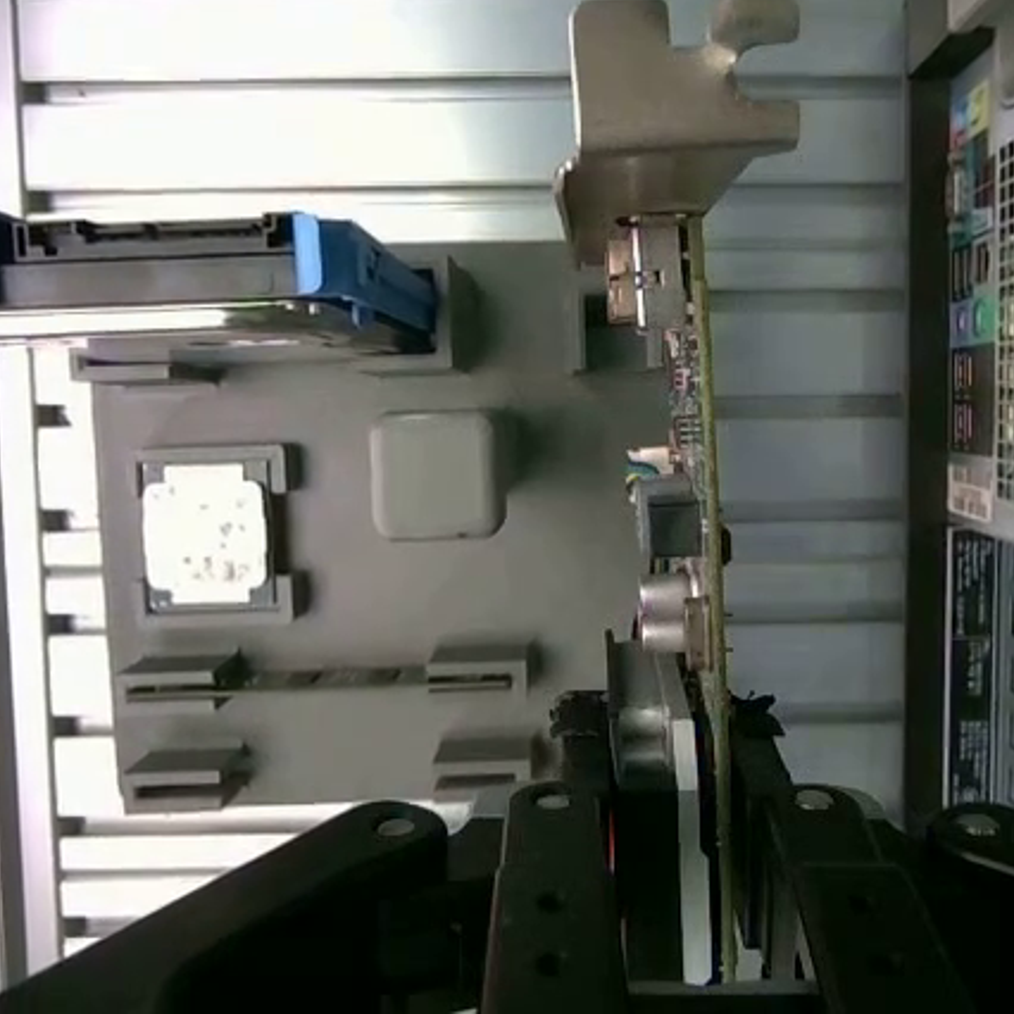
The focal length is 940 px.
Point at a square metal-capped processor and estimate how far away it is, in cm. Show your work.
Pixel: (203, 496)
Endpoints: (211, 447), (217, 621)
Apparent size = √((217 - 211)² + (621 - 447)²) = 174 px
Physical size ≈ 6.2 cm
Distance = focal length · physical size / apparent size = 940 · 6.2 / 174 = 33.5 cm
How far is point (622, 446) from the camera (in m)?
0.346
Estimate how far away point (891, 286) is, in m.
0.347
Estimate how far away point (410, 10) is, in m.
0.341
